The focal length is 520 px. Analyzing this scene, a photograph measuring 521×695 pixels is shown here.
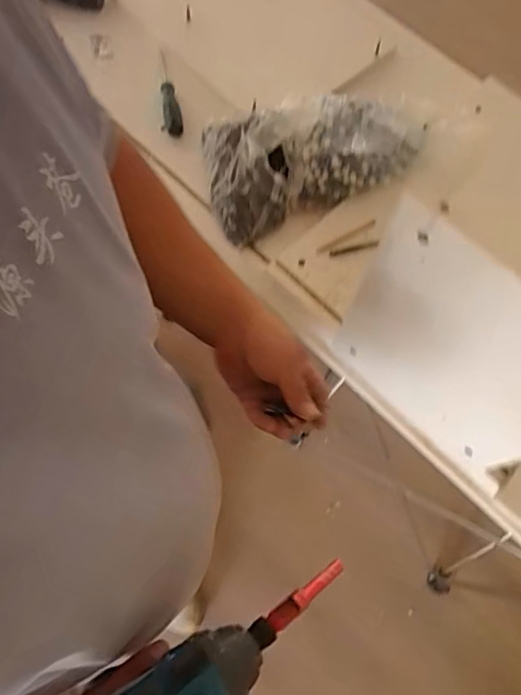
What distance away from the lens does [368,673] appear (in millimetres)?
1324

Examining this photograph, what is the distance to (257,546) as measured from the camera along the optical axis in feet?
4.73

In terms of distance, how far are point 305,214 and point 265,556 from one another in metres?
0.98

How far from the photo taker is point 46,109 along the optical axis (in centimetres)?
25.7

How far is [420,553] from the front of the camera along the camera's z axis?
1373 millimetres

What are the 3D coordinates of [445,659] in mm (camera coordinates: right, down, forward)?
(470, 793, 1324)

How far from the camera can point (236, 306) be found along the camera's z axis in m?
0.52

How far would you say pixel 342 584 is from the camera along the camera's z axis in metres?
1.39

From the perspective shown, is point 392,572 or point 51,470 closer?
point 51,470

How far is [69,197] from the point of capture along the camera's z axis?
26.8cm

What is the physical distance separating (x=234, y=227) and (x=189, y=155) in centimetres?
19.5

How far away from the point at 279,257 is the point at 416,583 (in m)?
1.01

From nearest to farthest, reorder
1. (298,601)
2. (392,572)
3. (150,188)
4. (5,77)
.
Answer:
1. (5,77)
2. (298,601)
3. (150,188)
4. (392,572)

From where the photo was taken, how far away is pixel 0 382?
9.06 inches

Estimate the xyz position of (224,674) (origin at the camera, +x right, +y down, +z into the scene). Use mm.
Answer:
(-25, 223, 355)

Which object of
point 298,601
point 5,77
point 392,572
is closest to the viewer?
point 5,77

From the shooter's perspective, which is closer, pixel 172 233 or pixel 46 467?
pixel 46 467

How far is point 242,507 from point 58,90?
1.36 m

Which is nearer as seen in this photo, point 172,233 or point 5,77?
point 5,77

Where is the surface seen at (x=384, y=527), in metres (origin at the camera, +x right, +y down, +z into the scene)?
(0.335, 0.485, 1.400)

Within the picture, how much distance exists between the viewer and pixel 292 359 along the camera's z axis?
521 millimetres

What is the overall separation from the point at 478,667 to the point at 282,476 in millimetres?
682

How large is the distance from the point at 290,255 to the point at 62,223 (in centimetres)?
57.6
